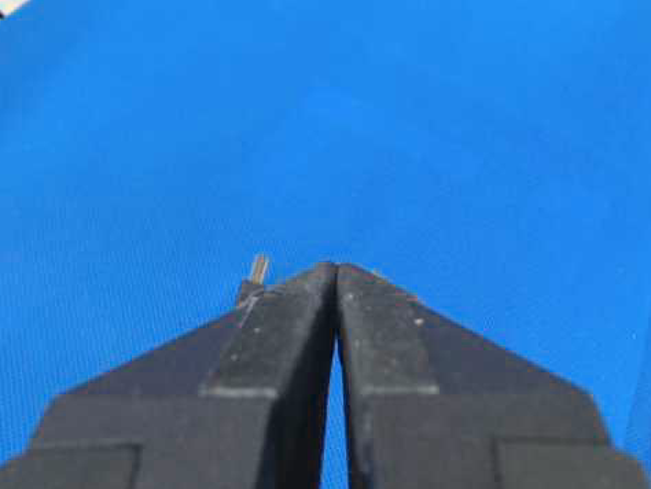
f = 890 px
(1) Need to know if the spot at [29, 287] is further from the camera than the spot at [232, 171]. (yes/no)
Solution: No.
(2) what's the gap in depth from the spot at [440, 257] to the spot at [517, 88]
A rough figure will do.
Solution: 64mm.
(3) What's the depth of the spot at [160, 70] in this frame? A rough figure will do.
Solution: 312mm.
(4) Depth reading at the spot at [418, 161]? A rough figure will do.
Solution: 308mm.
